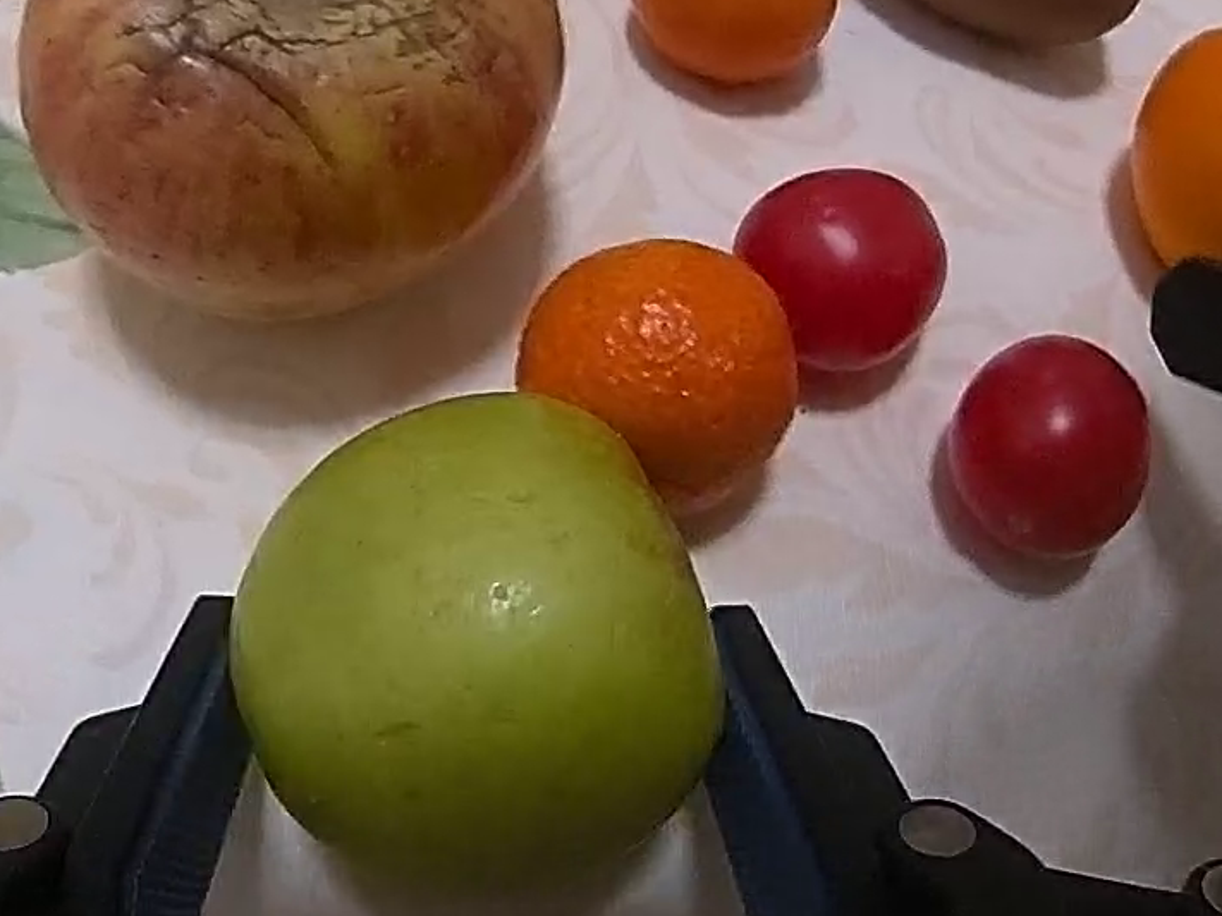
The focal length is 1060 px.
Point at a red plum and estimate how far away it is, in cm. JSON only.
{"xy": [843, 268], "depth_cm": 14.0}
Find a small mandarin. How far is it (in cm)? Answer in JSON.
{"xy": [659, 363], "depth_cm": 12.2}
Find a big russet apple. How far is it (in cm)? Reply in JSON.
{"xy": [298, 62], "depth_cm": 11.0}
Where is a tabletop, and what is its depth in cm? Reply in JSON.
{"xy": [830, 681], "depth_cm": 13.2}
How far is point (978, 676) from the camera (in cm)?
13.2
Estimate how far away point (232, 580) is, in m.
0.136
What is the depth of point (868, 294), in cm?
14.0
